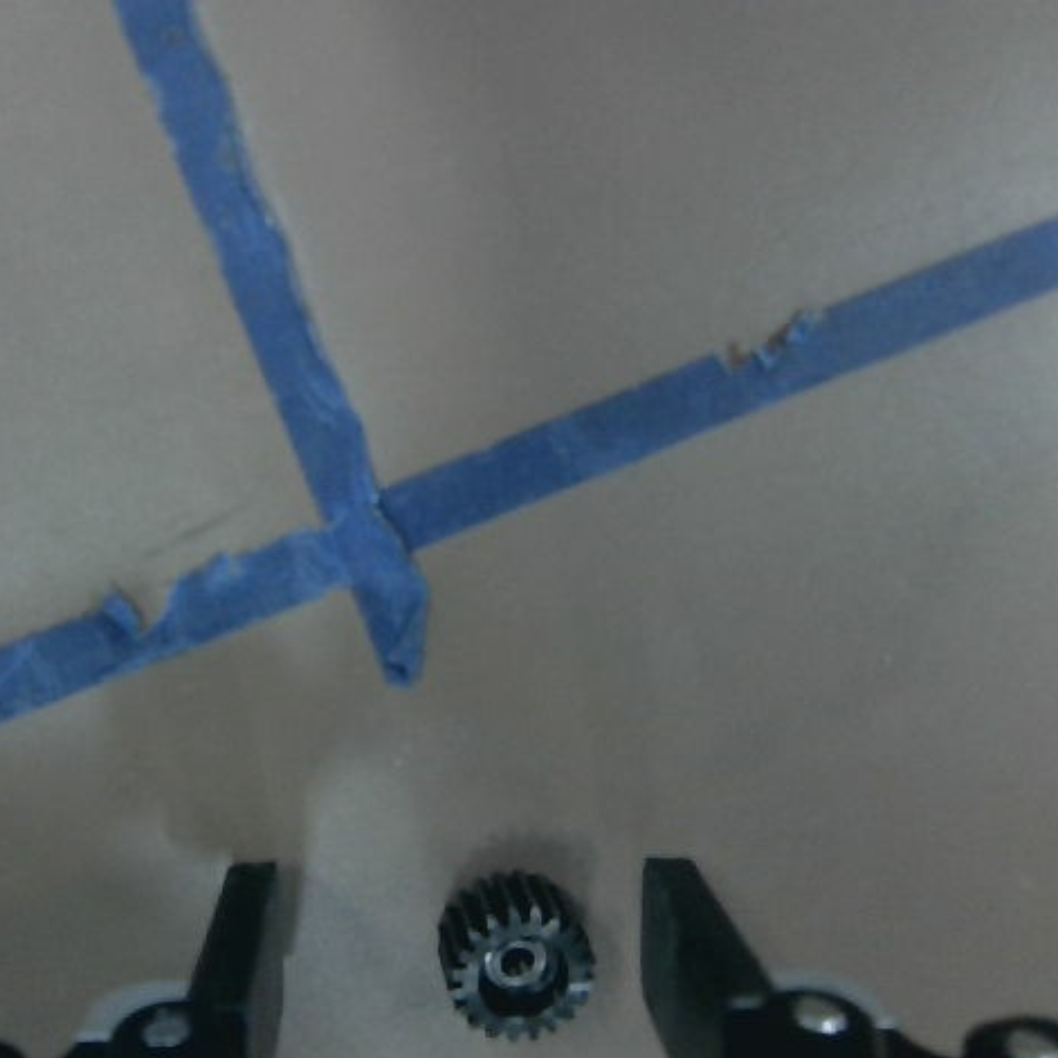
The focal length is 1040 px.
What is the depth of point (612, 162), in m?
0.139
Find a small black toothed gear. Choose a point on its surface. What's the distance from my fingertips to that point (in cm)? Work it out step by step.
Where the fingertips would meet: pixel (459, 916), depth ≈ 16.0 cm
Small black toothed gear: pixel (515, 953), depth ≈ 15.6 cm
Ahead = object depth − fingertip depth = 15.6 − 16.0 = -0.4 cm
Right of the fingertips ≈ 0.8 cm
Down from the fingertips ≈ 0.4 cm
Total distance = √(ahead² + right² + down²) = √((-0.4)² + 0.8² + 0.4²) = 1.0 cm
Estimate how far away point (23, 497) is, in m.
0.139
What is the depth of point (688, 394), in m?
0.146
